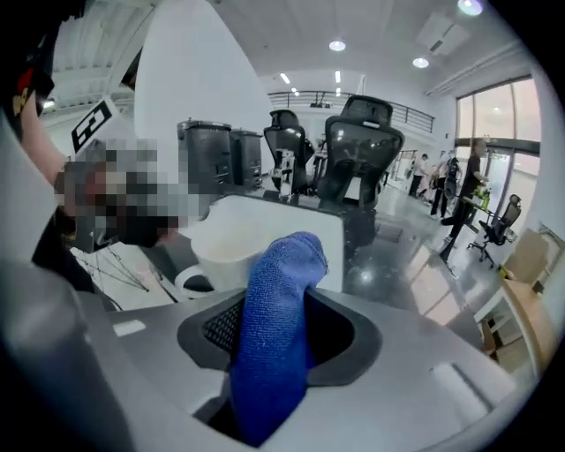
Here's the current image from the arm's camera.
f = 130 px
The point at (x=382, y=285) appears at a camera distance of 0.17m.
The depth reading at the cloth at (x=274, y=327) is 0.06m.
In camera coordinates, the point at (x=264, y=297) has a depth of 0.06m.
